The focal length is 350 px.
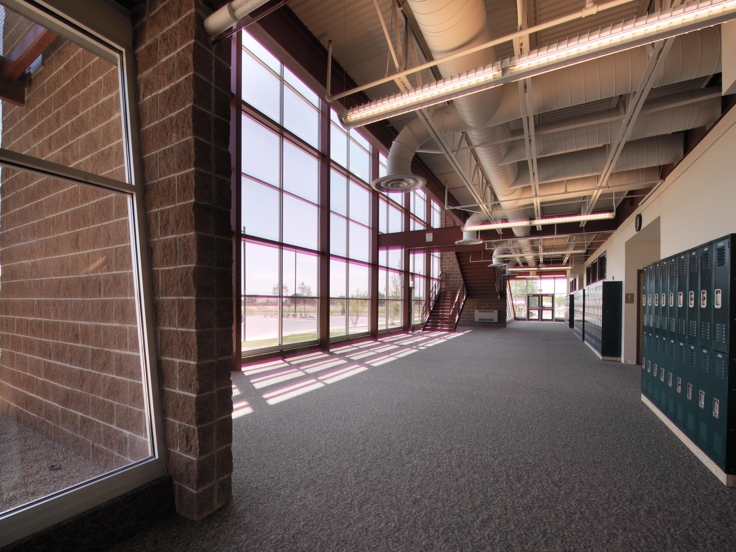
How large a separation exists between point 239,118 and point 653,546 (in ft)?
23.5

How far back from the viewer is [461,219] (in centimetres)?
1258

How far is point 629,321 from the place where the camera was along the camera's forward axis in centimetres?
795

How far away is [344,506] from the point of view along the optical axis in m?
2.28

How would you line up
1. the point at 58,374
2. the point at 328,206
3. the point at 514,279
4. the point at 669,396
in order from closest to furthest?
the point at 58,374 < the point at 669,396 < the point at 328,206 < the point at 514,279

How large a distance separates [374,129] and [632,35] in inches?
182

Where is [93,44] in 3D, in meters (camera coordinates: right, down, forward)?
(-1.66, -1.39, 2.13)

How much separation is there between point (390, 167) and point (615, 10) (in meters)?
3.23

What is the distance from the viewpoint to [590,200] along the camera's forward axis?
7912 millimetres

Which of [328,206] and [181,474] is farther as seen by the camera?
[328,206]

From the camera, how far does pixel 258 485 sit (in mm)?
2512

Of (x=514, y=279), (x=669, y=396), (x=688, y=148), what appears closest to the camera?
(x=669, y=396)

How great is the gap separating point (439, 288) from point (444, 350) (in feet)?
28.0

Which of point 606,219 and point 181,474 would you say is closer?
point 181,474

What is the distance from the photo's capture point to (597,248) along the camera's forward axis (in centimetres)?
1383

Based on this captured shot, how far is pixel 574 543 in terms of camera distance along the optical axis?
1.96m

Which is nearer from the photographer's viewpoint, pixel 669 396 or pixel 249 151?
pixel 669 396

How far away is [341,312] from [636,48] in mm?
8413

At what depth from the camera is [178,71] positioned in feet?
6.85

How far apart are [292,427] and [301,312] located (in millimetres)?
5056

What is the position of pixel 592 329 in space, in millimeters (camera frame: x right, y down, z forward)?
(6463, 1540, 10224)

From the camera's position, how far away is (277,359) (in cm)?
762

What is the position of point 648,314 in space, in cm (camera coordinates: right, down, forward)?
(361, 50, 457)
